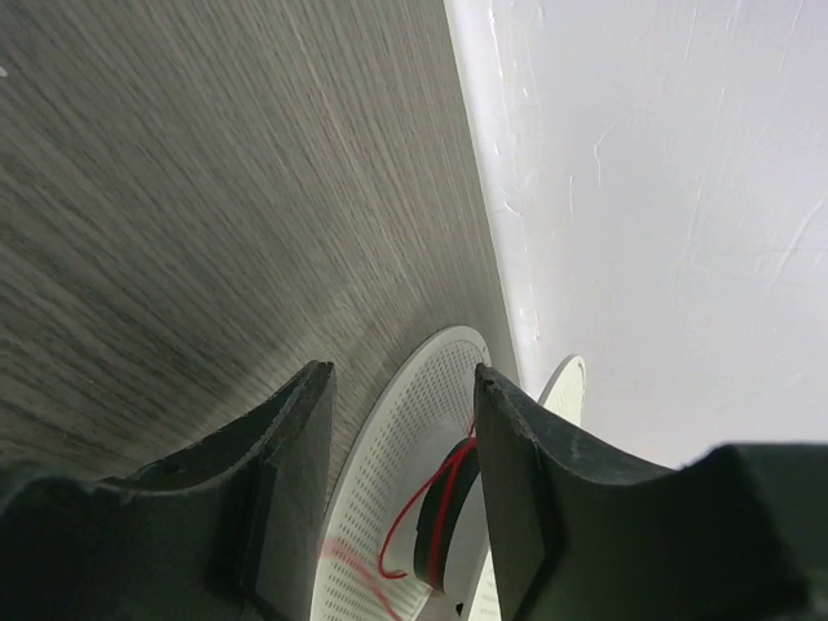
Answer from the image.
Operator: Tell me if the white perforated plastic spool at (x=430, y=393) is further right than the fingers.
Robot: Yes
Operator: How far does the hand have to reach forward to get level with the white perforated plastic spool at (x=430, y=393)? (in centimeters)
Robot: Counting only the direction the gripper points, the white perforated plastic spool at (x=430, y=393) is ahead of the jaw tips by 5.7 cm.
